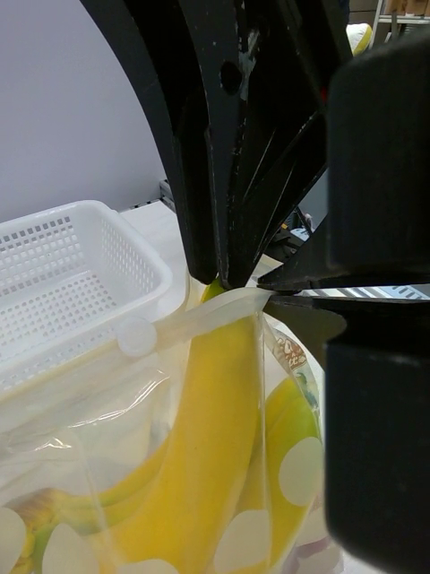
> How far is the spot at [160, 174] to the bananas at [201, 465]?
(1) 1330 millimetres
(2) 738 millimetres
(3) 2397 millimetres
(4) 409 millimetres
2
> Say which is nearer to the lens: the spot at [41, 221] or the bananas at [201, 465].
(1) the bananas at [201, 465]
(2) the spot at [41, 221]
1
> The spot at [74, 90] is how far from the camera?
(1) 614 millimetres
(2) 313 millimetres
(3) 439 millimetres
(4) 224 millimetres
1
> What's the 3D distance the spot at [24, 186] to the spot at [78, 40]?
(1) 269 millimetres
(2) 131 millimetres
1
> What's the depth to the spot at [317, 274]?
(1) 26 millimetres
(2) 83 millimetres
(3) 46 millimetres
2
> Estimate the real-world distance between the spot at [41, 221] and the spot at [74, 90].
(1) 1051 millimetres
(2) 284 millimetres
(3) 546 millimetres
2
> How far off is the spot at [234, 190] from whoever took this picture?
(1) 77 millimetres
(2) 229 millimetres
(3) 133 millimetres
3
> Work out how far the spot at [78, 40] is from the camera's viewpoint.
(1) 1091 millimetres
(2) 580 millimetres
2
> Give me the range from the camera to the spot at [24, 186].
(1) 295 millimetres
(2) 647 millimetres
2
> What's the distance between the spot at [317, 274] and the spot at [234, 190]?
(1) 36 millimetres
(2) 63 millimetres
2
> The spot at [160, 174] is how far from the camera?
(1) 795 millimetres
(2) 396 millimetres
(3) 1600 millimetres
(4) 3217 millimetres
1
